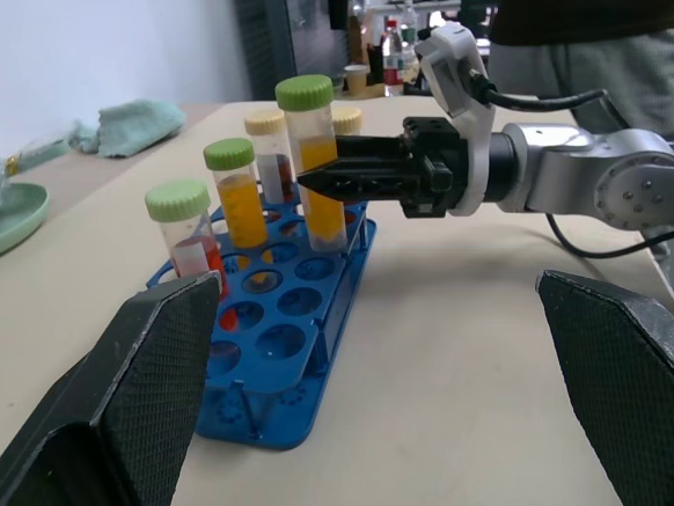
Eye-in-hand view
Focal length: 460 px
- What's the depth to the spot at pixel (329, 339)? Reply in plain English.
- The camera is 27.8 centimetres from the spot at pixel (329, 339).
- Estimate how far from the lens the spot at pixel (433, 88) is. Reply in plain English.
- I'd estimate 27.4 centimetres.
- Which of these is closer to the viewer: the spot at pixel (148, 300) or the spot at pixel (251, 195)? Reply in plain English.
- The spot at pixel (148, 300) is nearer.
